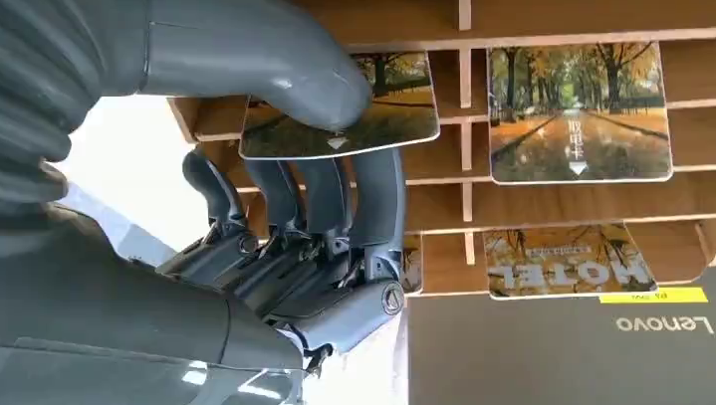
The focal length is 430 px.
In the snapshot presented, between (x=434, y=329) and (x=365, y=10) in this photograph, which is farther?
(x=434, y=329)

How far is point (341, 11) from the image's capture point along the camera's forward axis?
149mm

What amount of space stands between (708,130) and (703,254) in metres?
0.06

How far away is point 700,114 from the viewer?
0.16 meters

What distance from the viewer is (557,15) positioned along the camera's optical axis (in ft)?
0.44

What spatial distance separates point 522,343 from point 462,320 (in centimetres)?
4.2

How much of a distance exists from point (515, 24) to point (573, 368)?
0.763 ft

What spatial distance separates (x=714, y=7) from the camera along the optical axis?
0.421 feet

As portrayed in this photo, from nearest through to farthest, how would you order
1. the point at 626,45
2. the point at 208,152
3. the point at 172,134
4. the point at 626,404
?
the point at 626,45, the point at 208,152, the point at 626,404, the point at 172,134

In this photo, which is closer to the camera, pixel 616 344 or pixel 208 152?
pixel 208 152

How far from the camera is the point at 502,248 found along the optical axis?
17.0 cm

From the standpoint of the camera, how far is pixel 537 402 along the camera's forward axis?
0.26 metres

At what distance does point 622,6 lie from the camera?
0.13 meters

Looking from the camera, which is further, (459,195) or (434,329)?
(434,329)

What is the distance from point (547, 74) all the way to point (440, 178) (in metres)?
0.05

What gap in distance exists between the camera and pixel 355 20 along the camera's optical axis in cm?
14.5

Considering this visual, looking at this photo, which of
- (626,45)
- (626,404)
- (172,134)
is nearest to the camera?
(626,45)

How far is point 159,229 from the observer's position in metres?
0.50

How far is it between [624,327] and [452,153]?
21.2 cm

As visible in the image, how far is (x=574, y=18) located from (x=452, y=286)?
0.12 m

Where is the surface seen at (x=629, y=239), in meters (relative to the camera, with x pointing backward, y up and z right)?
(-0.161, -0.014, 0.103)

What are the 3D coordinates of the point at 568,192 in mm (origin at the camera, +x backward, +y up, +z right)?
(-177, 4, 87)

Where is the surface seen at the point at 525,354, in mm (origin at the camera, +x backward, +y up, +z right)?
(-284, -102, 112)
